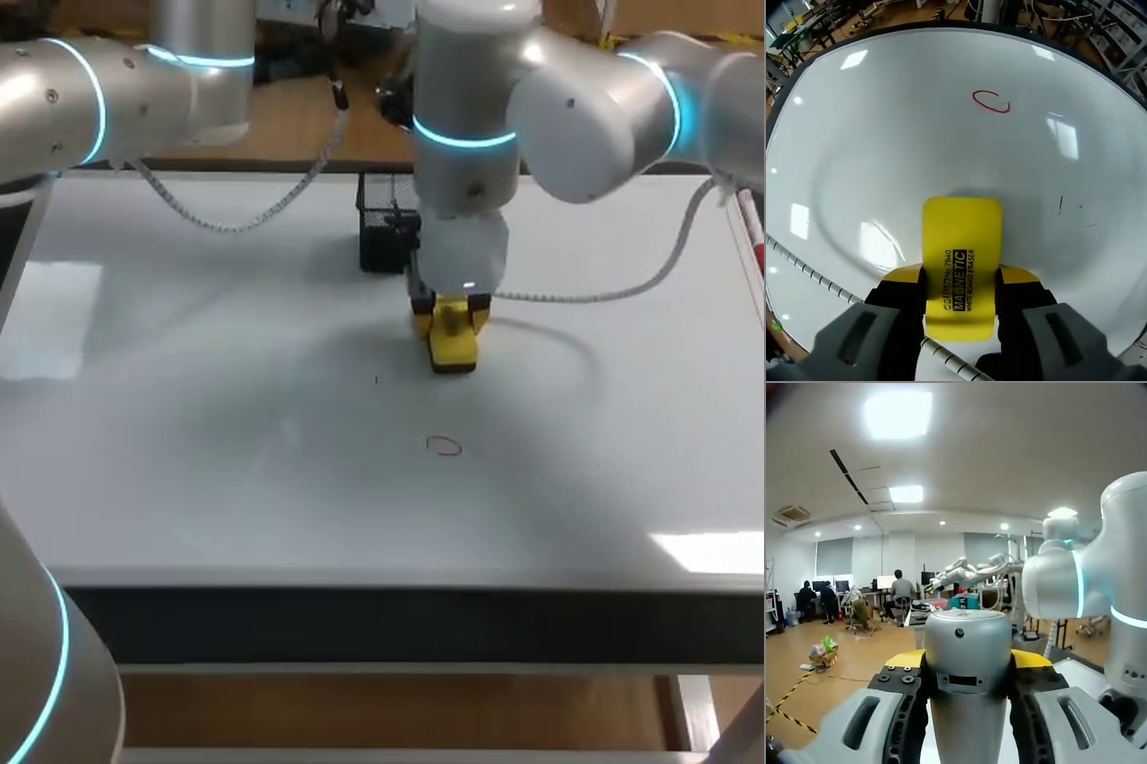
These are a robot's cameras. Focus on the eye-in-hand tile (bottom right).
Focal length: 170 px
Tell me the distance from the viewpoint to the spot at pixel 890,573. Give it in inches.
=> 175.7 inches
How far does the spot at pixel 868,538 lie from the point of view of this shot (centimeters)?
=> 442.9 centimeters
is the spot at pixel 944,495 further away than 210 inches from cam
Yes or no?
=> No
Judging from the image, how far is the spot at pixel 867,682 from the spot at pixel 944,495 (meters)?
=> 3.236 meters
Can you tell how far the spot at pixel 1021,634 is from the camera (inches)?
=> 76.3 inches
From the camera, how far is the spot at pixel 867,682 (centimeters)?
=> 136.5 centimeters
